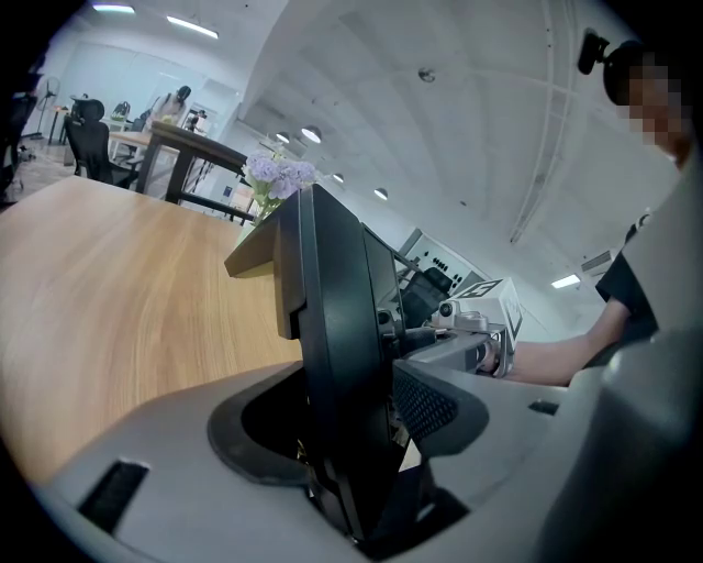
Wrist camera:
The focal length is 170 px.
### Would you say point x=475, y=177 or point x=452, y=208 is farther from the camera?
Point x=452, y=208.

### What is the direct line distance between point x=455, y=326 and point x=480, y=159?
4.08m.

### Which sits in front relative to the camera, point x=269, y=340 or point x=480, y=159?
Point x=269, y=340.

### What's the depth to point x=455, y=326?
0.17m.

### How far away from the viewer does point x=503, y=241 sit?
3.86m.

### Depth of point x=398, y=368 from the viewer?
0.10m.

